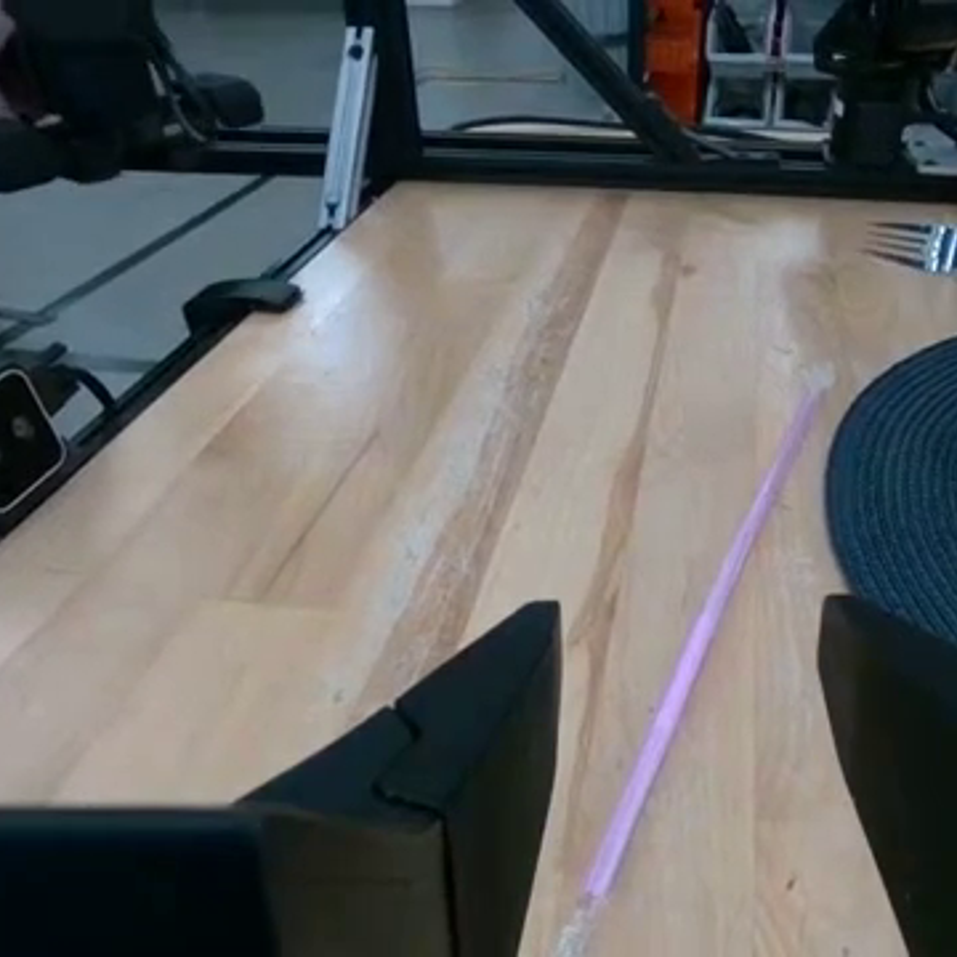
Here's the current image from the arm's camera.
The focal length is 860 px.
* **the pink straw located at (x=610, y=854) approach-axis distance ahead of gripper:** 0.076 m
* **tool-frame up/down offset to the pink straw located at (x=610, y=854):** 0.111 m down
